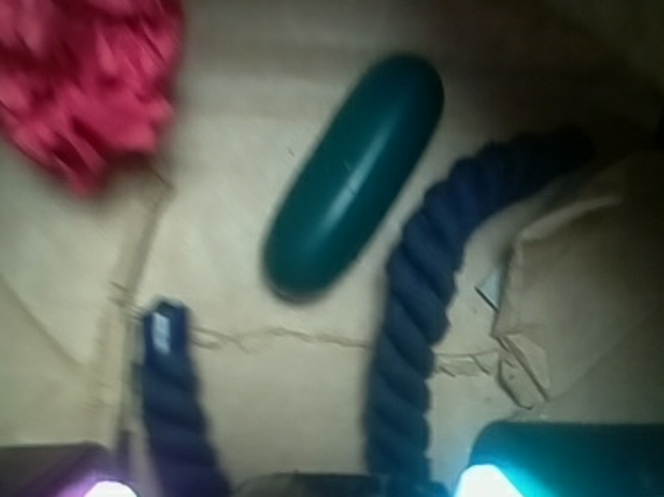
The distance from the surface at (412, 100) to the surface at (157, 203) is 2.9 inches.
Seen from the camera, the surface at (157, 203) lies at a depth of 6.3 inches.
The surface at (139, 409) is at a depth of 5.9 inches.
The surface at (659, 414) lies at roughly 6.6 inches from the camera.
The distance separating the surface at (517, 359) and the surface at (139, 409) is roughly 4.1 inches.
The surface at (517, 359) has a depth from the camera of 6.5 inches.
